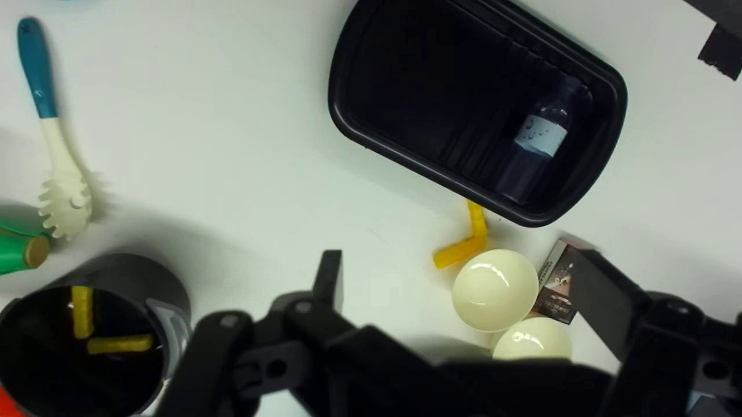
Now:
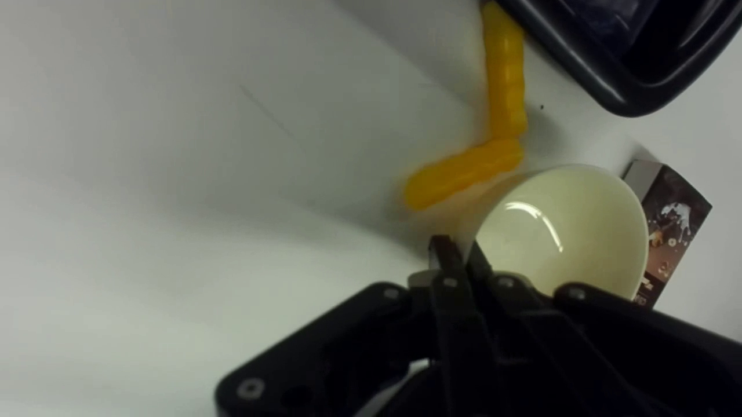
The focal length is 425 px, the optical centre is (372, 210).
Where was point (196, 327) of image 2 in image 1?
[353, 313]
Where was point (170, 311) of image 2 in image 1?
[344, 307]
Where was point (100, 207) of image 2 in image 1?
hidden
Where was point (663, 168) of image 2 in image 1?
[567, 245]
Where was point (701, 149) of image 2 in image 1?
[606, 229]
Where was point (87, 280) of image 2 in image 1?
hidden
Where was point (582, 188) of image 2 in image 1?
[514, 259]
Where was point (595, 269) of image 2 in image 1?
[524, 294]
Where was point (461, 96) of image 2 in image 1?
[457, 220]
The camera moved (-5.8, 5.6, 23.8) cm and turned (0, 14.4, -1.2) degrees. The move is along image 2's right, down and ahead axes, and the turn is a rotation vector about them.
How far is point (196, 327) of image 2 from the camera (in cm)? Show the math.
Match in image 1: (353, 313)
Lens distortion: small
With the camera's turn undone = (353, 313) rotated by (0, -14.4, 1.2) degrees = (240, 316)
Disparity in x = 240 - 196 = 44 px
Pixels from centre = 240 - 372 = -132 px
Depth = (focal length * move right - pixels from centre * move ahead) / disparity = (425 * (-5.8) - (-132) * 23.8) / 44 = (-2465 - (-3141.6)) / 44 = 676.6 / 44 = 15.4 cm
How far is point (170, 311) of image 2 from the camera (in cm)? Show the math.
Match in image 1: (344, 307)
Lens distortion: small
With the camera's turn undone = (344, 307) rotated by (0, -14.4, 1.2) degrees = (230, 310)
Disparity in x = 230 - 170 = 60 px
Pixels from centre = 230 - 372 = -142 px
Depth = (focal length * move right - pixels from centre * move ahead) / disparity = (425 * (-5.8) - (-142) * 23.8) / 60 = (-2465 - (-3379.6)) / 60 = 914.6 / 60 = 15.2 cm
